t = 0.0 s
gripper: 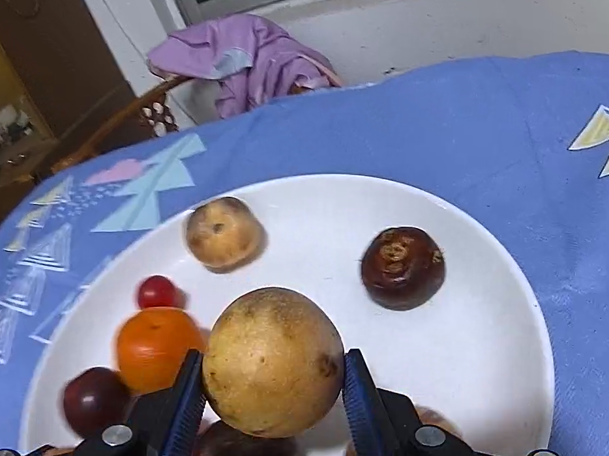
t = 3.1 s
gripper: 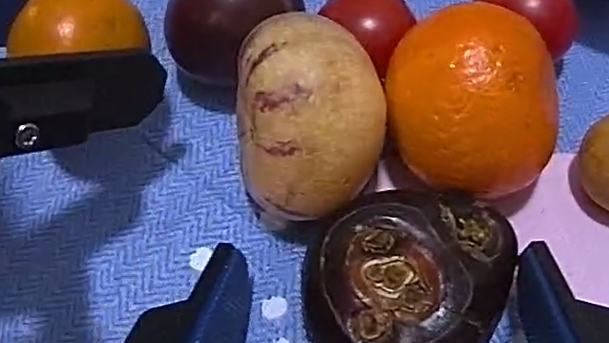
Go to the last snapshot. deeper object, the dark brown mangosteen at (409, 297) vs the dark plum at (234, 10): dark plum
